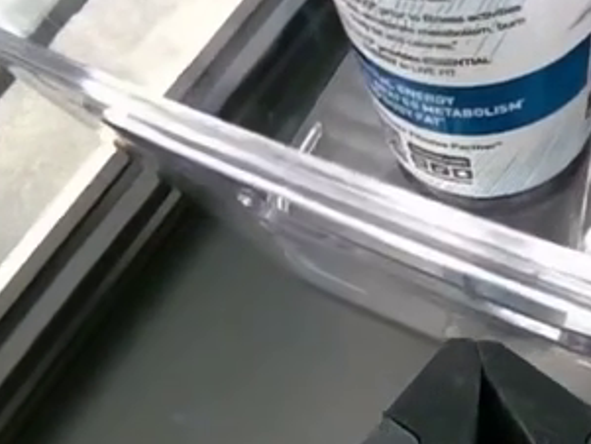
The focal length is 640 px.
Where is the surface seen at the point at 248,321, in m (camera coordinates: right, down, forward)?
(-0.012, 0.028, 0.181)

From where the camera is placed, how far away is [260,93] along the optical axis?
0.21 metres

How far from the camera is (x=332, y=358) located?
0.548 feet

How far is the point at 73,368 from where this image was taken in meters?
0.19

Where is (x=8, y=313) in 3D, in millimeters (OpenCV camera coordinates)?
(-76, 25, 187)

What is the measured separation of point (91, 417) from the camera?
0.604ft

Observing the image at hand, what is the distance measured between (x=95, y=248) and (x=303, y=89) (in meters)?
0.08

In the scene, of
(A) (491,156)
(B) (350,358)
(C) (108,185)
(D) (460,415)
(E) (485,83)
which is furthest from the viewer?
(C) (108,185)

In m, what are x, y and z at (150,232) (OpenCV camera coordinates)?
(-0.042, 0.004, 0.200)

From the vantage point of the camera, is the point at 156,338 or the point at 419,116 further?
the point at 156,338

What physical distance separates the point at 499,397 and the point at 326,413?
0.291 feet

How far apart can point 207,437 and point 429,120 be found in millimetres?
99

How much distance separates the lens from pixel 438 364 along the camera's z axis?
0.296 feet

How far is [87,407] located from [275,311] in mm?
58

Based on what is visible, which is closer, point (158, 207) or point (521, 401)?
point (521, 401)

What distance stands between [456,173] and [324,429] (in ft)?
0.23

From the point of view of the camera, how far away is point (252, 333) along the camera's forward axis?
7.03 inches

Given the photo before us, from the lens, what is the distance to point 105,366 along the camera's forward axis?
190 millimetres

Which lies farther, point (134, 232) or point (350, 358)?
point (134, 232)

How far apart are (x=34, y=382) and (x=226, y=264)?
6.1 cm

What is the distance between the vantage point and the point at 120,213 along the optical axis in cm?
19.3

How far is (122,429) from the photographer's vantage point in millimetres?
179

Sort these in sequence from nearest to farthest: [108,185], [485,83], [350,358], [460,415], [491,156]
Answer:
1. [460,415]
2. [485,83]
3. [491,156]
4. [350,358]
5. [108,185]
